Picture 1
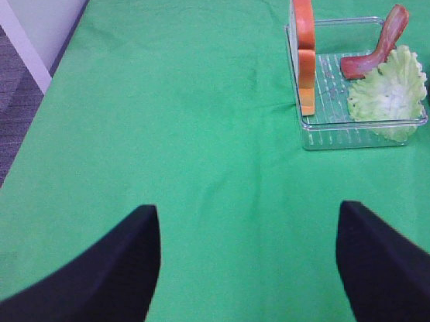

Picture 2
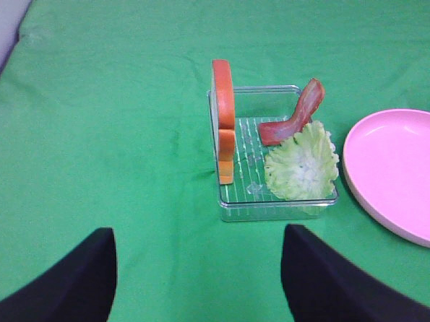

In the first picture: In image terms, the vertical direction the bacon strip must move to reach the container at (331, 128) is down.
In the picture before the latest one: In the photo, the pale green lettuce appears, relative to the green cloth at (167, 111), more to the right.
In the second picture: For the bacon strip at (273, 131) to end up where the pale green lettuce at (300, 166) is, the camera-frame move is 2.4 cm right, 4.9 cm down and 5.1 cm back.
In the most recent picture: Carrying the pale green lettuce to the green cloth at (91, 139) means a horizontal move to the left in the frame.
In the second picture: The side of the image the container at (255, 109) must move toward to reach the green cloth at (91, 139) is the left.
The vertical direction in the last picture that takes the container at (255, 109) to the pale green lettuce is down.
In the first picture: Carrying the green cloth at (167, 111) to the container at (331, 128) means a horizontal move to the right in the frame.
